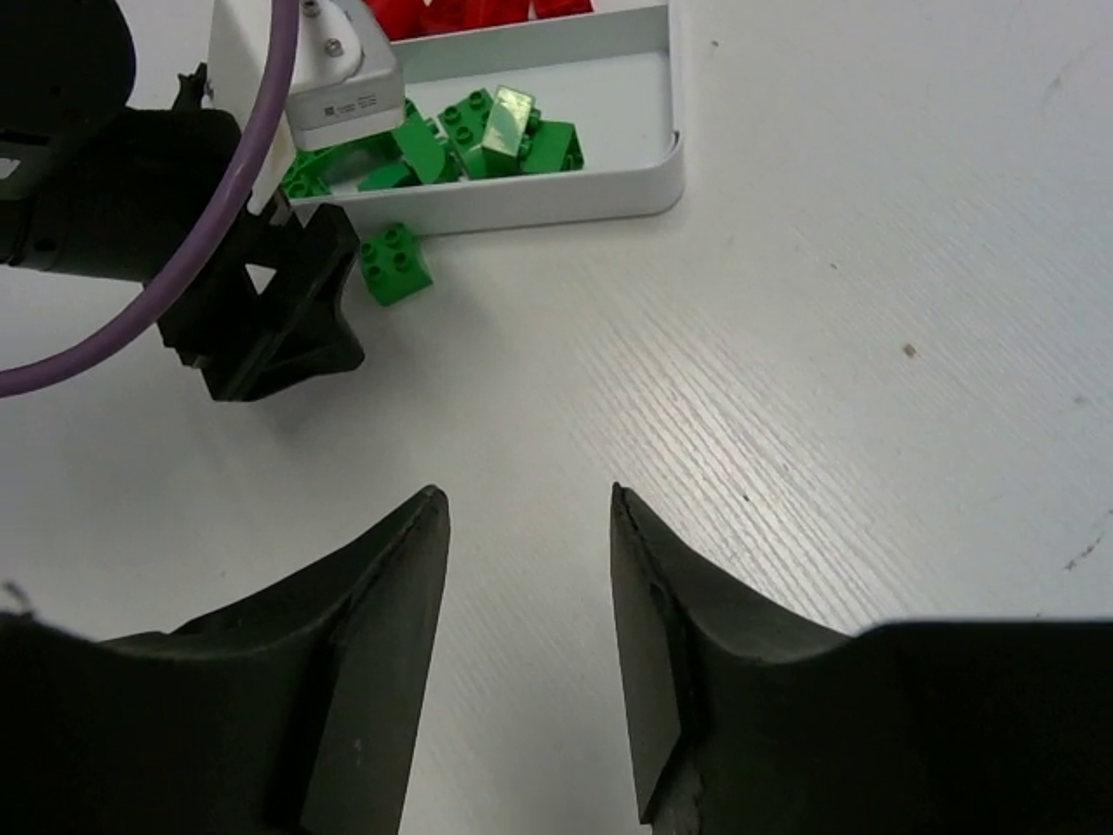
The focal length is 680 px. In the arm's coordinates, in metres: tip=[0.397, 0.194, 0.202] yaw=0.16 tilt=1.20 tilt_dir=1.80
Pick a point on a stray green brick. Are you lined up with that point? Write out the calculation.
Stray green brick: at (395, 273)
Spot straight below the gripper: (615, 580)
Gap right in the picture ≈ -0.114 m
Gap up in the picture ≈ 0.161 m
Picture right, in the arm's axes = (cos(yaw), sin(yaw)) = (cos(0.16), sin(0.16)) = (0.987, 0.159)
Picture up, in the arm's axes = (-sin(yaw), cos(yaw)) = (-0.159, 0.987)
Move = gap right · picture right + gap up · picture up = -0.114 · (0.987, 0.159) + 0.161 · (-0.159, 0.987) = (-0.138, 0.141) m
Goal = tip + move = (0.397, 0.194) + (-0.138, 0.141) = (0.259, 0.335) m
Length of the move = √((-0.138)² + 0.141²) = 0.197 m
Lined up (within 0.02 m)? 0.197 ≥ 0.02, so no
